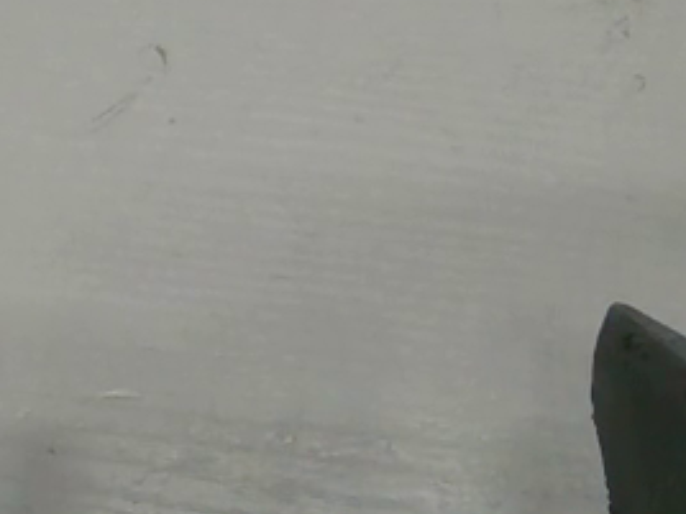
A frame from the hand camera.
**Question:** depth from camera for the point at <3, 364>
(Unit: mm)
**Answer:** 189 mm

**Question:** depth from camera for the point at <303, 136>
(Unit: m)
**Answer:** 0.209 m

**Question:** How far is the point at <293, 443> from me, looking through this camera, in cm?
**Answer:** 18.6 cm

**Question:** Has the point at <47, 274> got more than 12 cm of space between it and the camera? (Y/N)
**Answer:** Y

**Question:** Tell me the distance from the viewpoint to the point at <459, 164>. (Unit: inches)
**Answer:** 8.2 in

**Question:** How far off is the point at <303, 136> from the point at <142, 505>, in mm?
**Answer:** 74 mm

